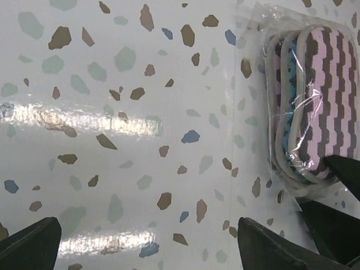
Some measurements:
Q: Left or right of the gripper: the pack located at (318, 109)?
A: right
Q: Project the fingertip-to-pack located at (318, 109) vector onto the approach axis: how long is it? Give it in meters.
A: 0.145
